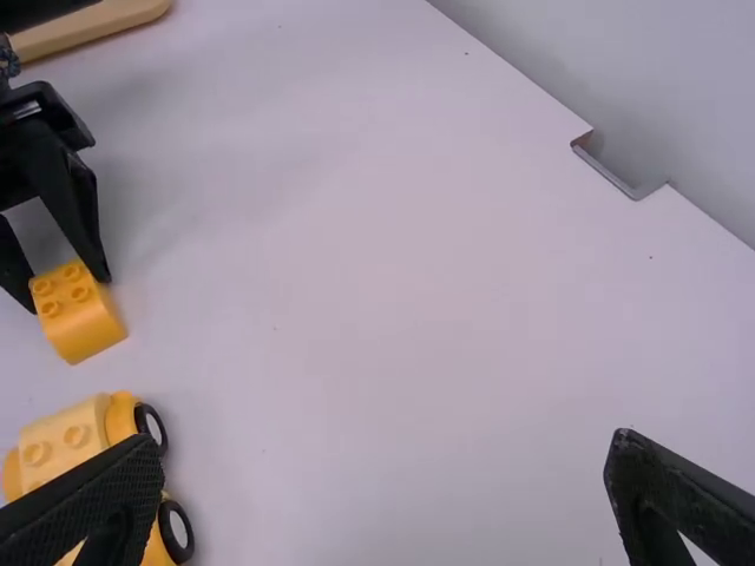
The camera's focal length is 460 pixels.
distance gripper fingertips→the block at (79, 318) (centimetres)? Roughly 22.0 cm.
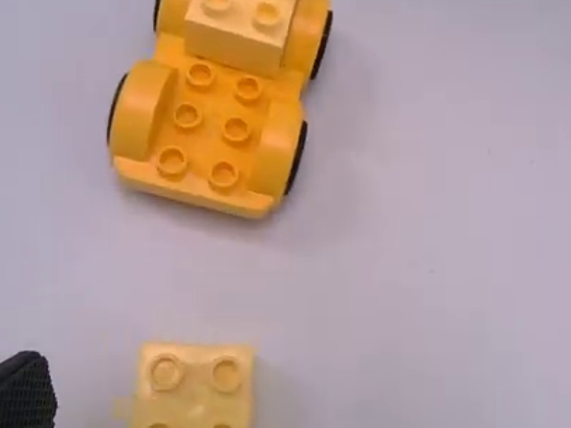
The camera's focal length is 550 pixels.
distance gripper fingertips→the block at (241, 10) (centimetres)? Roughly 12.3 cm.
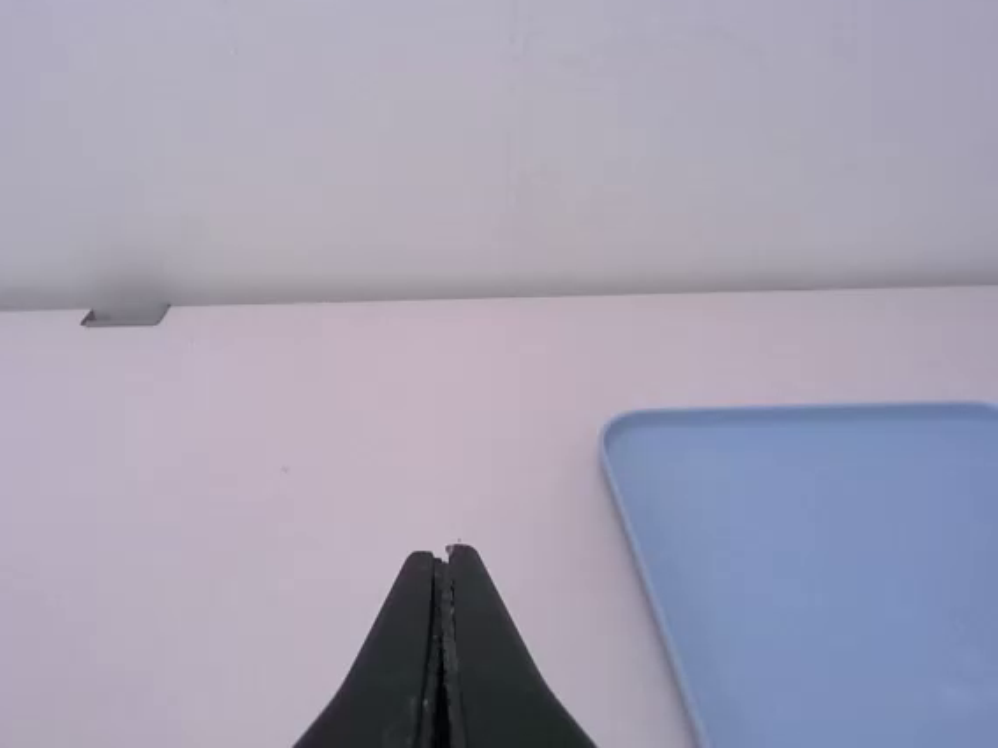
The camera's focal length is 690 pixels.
distance gripper fingertips→the blue tray at (815, 544) (centimetres)? Roughly 32.5 cm.
